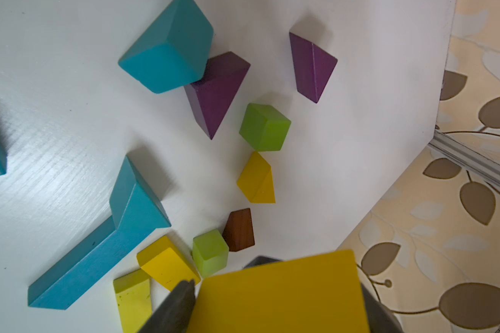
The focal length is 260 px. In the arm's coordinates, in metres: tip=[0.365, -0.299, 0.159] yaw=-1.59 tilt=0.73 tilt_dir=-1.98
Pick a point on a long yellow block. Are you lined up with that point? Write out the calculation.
Long yellow block: at (278, 318)
Going straight down, the gripper lands at: (141, 118)
Offset right in the picture ≈ -0.009 m (as if seen from straight overhead; perspective puts the point's pixel right of the landing spot)
Offset up in the picture ≈ 0.027 m (as if seen from straight overhead; perspective puts the point's pixel below the landing spot)
Picture right, in the arm's axes = (cos(yaw), sin(yaw)) = (cos(-1.59), sin(-1.59)) = (-0.019, -1.000)
Picture up, in the arm's axes = (-sin(yaw), cos(yaw)) = (1.000, -0.019)
Move = offset right * picture right + offset up * picture up = -0.009 * (-0.019, -1.000) + 0.027 * (1.000, -0.019) = (0.027, 0.008) m
New position = tip + move = (0.365, -0.299) + (0.027, 0.008) = (0.392, -0.291) m
Length of the move = sqrt(0.027^2 + 0.008^2) = 0.028 m
Lined up (within 0.02 m)? 0.028 >= 0.02, so no
